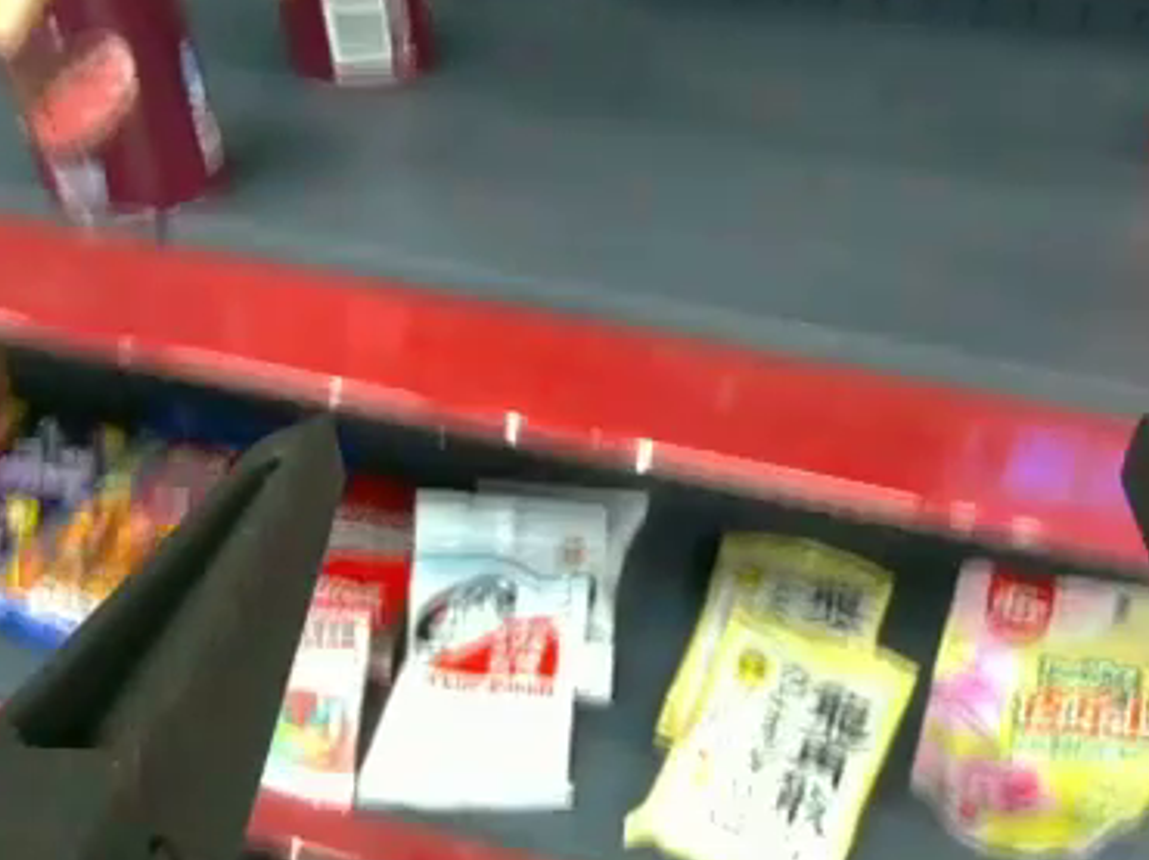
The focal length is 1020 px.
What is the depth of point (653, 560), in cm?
80.3
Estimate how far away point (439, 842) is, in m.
0.647
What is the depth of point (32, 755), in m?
0.076
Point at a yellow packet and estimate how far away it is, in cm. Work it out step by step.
Location: (765, 780)
Endpoints: (700, 722), (867, 798)
Apparent span = √((867 − 700)² + (798 − 722)²) = 183 px
Physical span ≈ 11.6 cm
Distance = focal length × physical span ÷ apparent span = 1020 × 11.6 ÷ 183 = 64.7 cm
